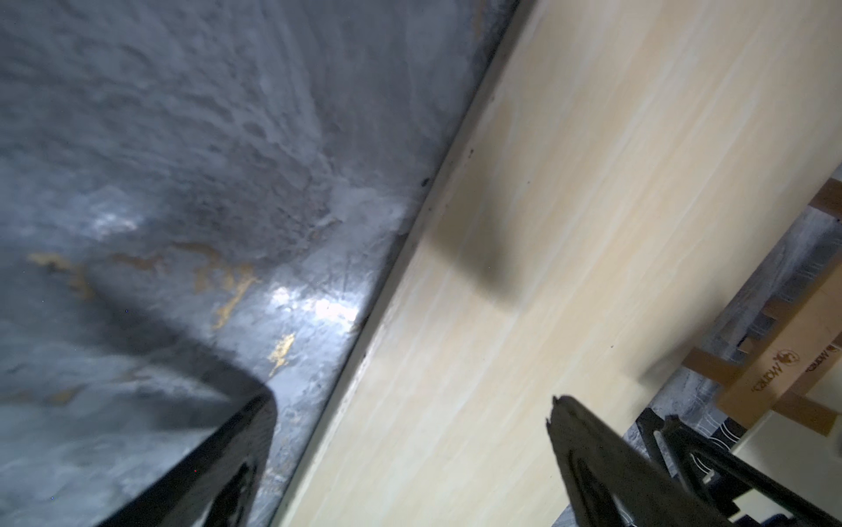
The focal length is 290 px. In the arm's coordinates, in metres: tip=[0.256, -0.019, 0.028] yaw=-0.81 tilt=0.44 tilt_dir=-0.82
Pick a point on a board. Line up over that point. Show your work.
Board: pixel (647, 145)
Where the gripper would land: (396, 376)
Gap right in the image ≈ 0.103 m
Gap up in the image ≈ 0.070 m
Image right, in the arm's axes = (cos(yaw), sin(yaw)) = (cos(-0.81), sin(-0.81)) = (0.689, -0.724)
Image up, in the arm's axes = (-sin(yaw), cos(yaw)) = (0.724, 0.689)
Move = gap right * image right + gap up * image up = 0.103 * (0.689, -0.724) + 0.070 * (0.724, 0.689) = (0.122, -0.026) m
New position = tip + move = (0.256, -0.019) + (0.122, -0.026) = (0.378, -0.045) m
Distance to move = sqrt(0.122^2 + (-0.026)^2) = 0.125 m
Already lined up (within 0.02 m)? 0.125 >= 0.02, so no
